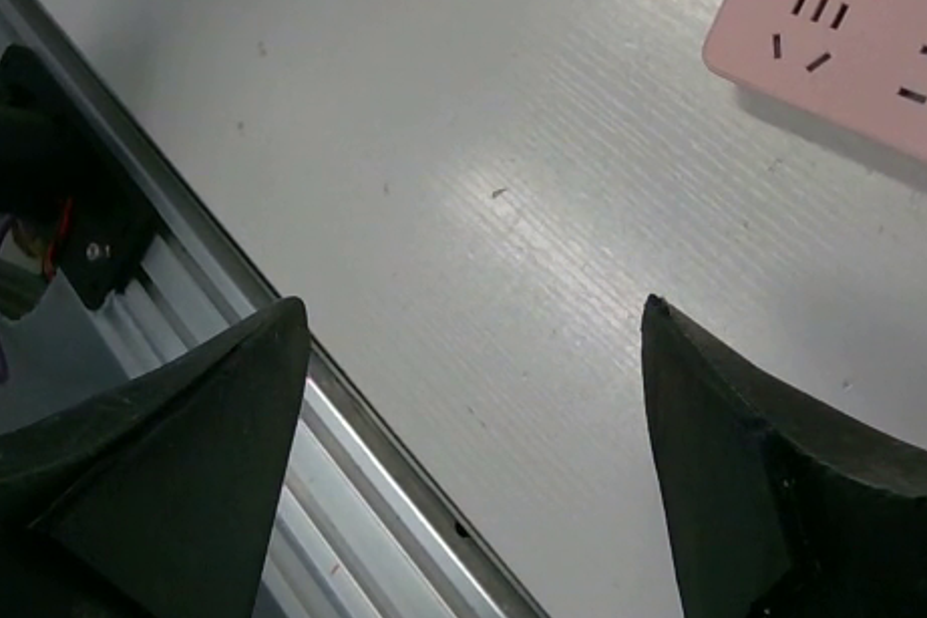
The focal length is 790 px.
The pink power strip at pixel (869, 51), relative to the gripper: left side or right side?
right
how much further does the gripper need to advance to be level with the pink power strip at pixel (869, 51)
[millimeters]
103 mm
